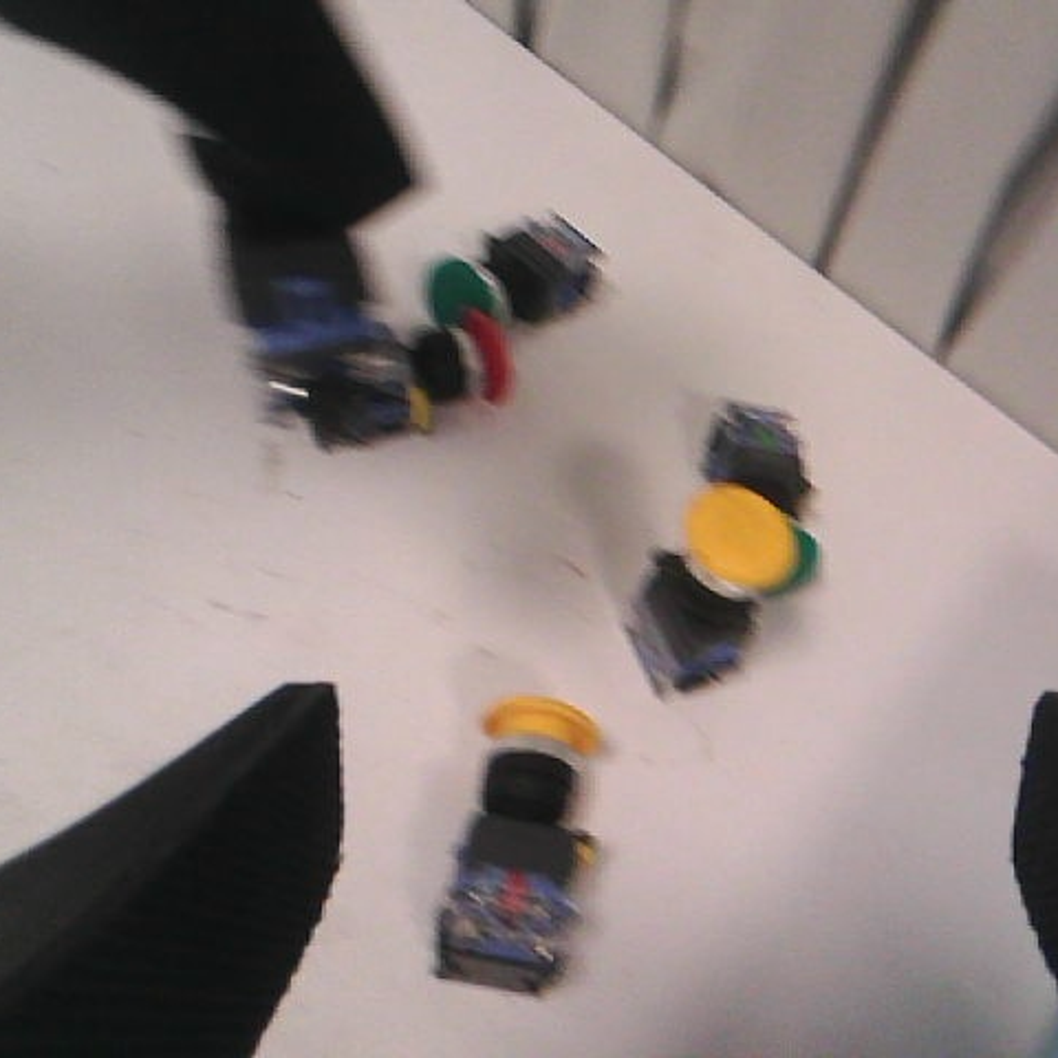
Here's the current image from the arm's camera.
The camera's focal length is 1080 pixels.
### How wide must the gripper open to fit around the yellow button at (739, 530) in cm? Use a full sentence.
For the yellow button at (739, 530), the width is 4 centimetres.

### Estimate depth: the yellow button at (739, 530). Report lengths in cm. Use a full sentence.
The z-distance from the camera to the yellow button at (739, 530) is 35 centimetres.

